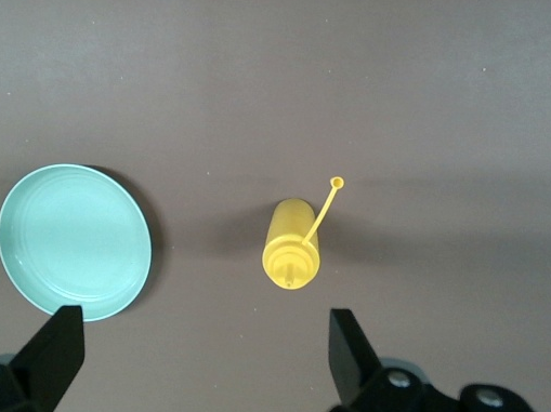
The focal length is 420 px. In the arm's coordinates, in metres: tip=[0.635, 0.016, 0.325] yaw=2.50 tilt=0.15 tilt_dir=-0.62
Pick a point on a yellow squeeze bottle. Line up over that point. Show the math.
Yellow squeeze bottle: pixel (291, 250)
Going straight down, the gripper lands at: (267, 183)
Gap right in the image ≈ 0.030 m
Gap up in the image ≈ -0.031 m
Image right, in the arm's axes = (cos(yaw), sin(yaw)) = (cos(2.50), sin(2.50)) = (-0.801, 0.598)
Image up, in the arm's axes = (-sin(yaw), cos(yaw)) = (-0.598, -0.801)
Move = gap right × image right + gap up × image up = 0.030 × (-0.801, 0.598) + (-0.031) × (-0.598, -0.801) = (-0.005, 0.043) m
Goal = tip + move = (0.635, 0.016) + (-0.005, 0.043) = (0.630, 0.059) m
Distance to move = √((-0.005)² + 0.043²) = 0.043 m
Already lined up (within 0.02 m)? 0.043 ≥ 0.02, so no
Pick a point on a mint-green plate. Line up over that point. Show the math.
Mint-green plate: pixel (73, 230)
Going straight down, the gripper lands at: (267, 183)
Gap right in the image ≈ -0.243 m
Gap up in the image ≈ -0.064 m
Image right, in the arm's axes = (cos(yaw), sin(yaw)) = (cos(2.50), sin(2.50)) = (-0.801, 0.598)
Image up, in the arm's axes = (-sin(yaw), cos(yaw)) = (-0.598, -0.801)
Move = gap right × image right + gap up × image up = -0.243 × (-0.801, 0.598) + (-0.064) × (-0.598, -0.801) = (0.233, -0.094) m
Goal = tip + move = (0.635, 0.016) + (0.233, -0.094) = (0.868, -0.078) m
Distance to move = √(0.233² + (-0.094)²) = 0.251 m
Already lined up (within 0.02 m)? 0.251 ≥ 0.02, so no
